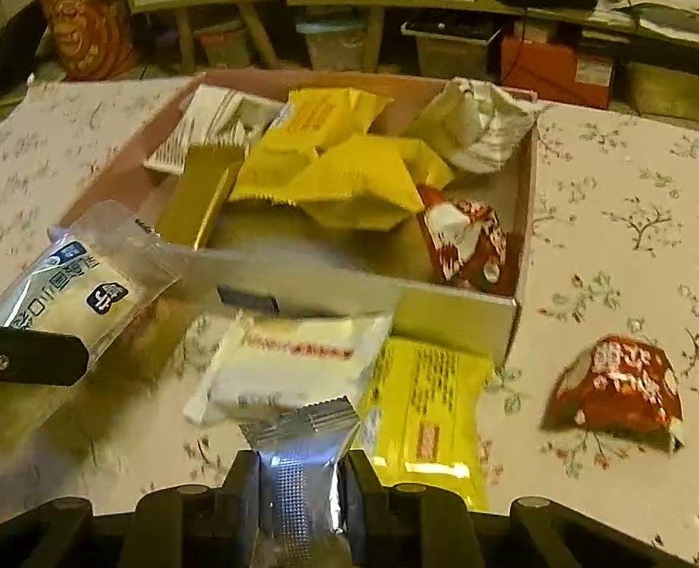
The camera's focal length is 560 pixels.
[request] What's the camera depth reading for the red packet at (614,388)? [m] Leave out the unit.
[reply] 0.209
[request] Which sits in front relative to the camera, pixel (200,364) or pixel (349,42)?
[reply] pixel (200,364)
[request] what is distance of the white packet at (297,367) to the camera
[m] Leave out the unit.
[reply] 0.236
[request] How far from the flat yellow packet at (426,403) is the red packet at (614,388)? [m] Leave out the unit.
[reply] 0.079
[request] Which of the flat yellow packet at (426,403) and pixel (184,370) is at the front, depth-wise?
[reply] flat yellow packet at (426,403)
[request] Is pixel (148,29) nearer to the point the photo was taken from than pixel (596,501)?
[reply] no
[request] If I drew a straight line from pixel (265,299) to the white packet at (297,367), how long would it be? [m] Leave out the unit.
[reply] 0.043
